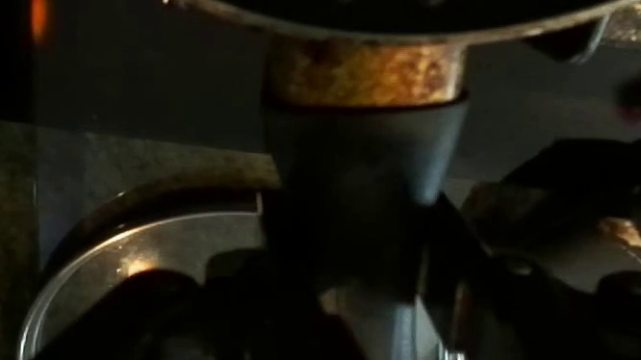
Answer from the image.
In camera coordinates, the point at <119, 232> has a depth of 26.2 cm.
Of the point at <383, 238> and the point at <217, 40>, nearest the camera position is the point at <383, 238>.
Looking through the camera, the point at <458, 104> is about 14.3 cm away.
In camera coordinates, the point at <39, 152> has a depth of 24.9 cm.
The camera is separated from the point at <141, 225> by 26.0 cm.
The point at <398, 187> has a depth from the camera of 14.6 cm.
